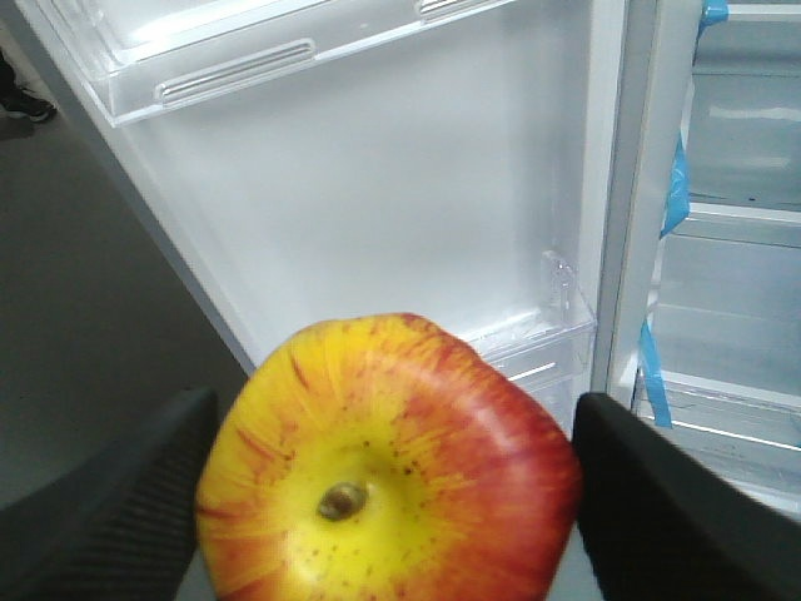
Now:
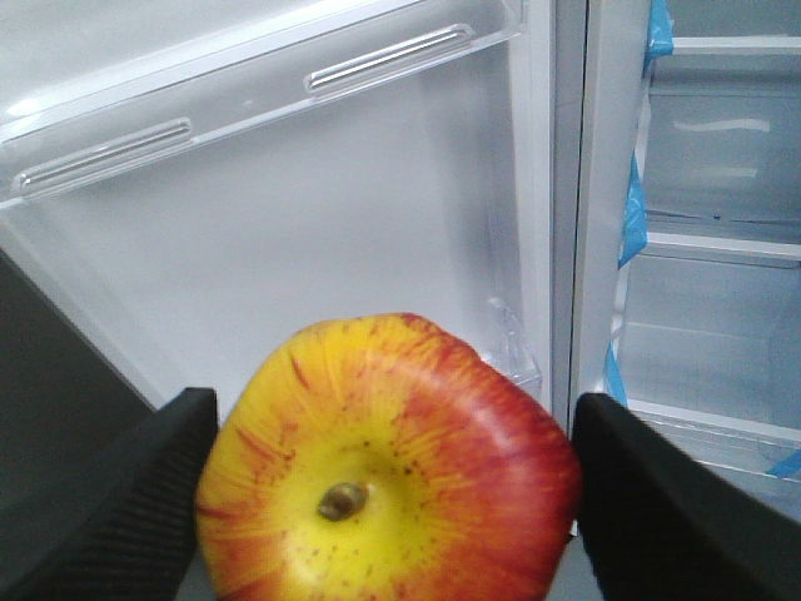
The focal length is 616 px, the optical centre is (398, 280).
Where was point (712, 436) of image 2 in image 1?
[744, 408]
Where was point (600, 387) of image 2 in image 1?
[633, 360]
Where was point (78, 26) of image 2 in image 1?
out of view
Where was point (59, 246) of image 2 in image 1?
[171, 167]
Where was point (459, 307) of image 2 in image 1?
[515, 257]
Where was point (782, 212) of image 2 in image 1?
out of view
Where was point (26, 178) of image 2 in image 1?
[166, 88]
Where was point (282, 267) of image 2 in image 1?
[358, 205]
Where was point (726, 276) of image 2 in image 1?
[760, 257]
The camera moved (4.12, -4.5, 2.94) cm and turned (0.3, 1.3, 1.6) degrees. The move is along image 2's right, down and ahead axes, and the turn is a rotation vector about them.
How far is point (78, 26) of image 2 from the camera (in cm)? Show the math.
Match in image 1: out of view, so can't triangulate
Estimated depth ≈ 30.1 cm
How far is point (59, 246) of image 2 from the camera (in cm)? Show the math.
Match in image 1: (171, 167)
Lens distortion: small
Corrected for the turn = (171, 167) rotated by (-0.3, -1.3, -1.6) degrees = (152, 176)
Disparity in x = 152 - 59 = 93 px
Pixels from centre = 152 - 398 = -246 px
Depth = (focal length · move right - pixels from centre · move ahead) / disparity = (616 · 4.12 - (-246) · 2.94) / 93 = (2537.92 - (-723.24)) / 93 = 3261.16 / 93 = 35.1 cm
